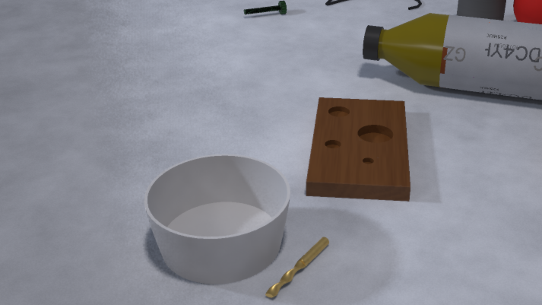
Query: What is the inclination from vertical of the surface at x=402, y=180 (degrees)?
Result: 90
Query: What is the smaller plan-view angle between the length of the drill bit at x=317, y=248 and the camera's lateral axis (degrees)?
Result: 53
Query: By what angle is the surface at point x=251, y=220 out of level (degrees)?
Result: 0
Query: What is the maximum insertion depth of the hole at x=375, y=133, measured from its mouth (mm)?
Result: 7
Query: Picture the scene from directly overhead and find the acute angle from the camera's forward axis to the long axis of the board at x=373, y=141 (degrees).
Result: 8
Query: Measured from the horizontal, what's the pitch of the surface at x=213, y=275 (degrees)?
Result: 79
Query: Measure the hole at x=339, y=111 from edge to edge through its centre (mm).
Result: 17
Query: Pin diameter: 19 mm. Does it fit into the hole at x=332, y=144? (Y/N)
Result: N.
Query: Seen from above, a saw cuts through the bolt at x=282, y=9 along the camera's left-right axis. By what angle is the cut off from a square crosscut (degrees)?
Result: 74
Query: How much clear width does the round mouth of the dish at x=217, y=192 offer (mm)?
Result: 81
